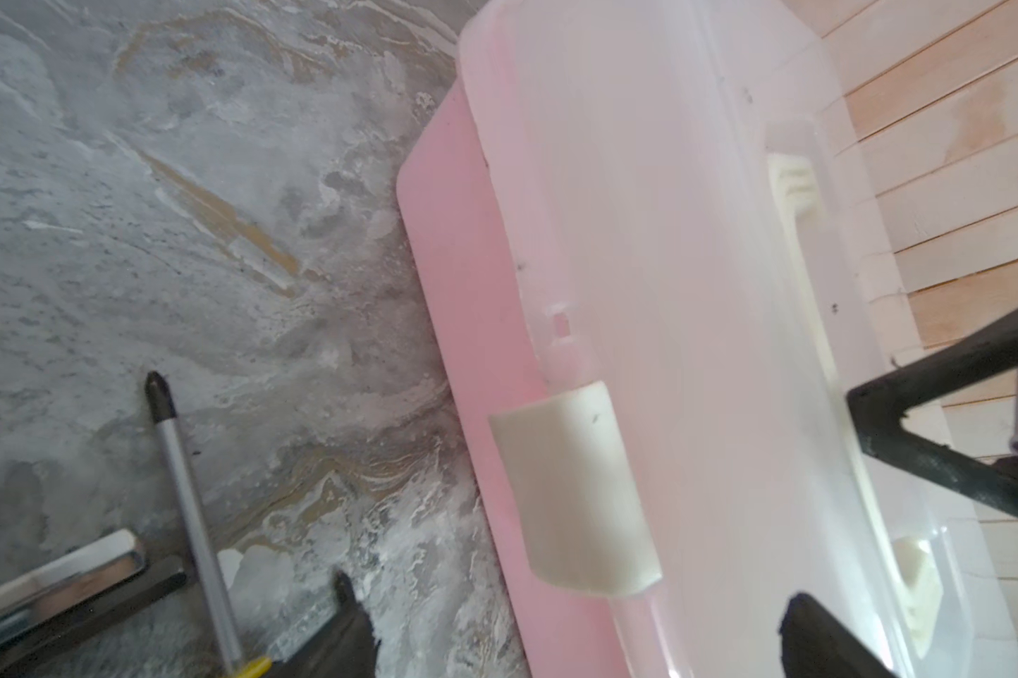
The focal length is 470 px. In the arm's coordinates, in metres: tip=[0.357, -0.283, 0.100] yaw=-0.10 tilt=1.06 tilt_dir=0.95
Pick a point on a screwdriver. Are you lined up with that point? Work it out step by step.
Screwdriver: at (245, 670)
Spot straight below the gripper: (392, 605)
Error right in the picture ≈ -0.039 m
Error up in the picture ≈ -0.012 m
Picture right, in the arm's axes = (cos(yaw), sin(yaw)) = (cos(-0.10), sin(-0.10)) = (0.995, -0.100)
Picture up, in the arm's axes = (-sin(yaw), cos(yaw)) = (0.100, 0.995)
Move = error right × picture right + error up × picture up = -0.039 × (0.995, -0.100) + (-0.012) × (0.100, 0.995) = (-0.040, -0.008) m
New position = tip + move = (0.357, -0.283) + (-0.040, -0.008) = (0.317, -0.291) m
Distance to move = √((-0.040)² + (-0.008)²) = 0.041 m
Lined up (within 0.02 m)? 0.041 ≥ 0.02, so no
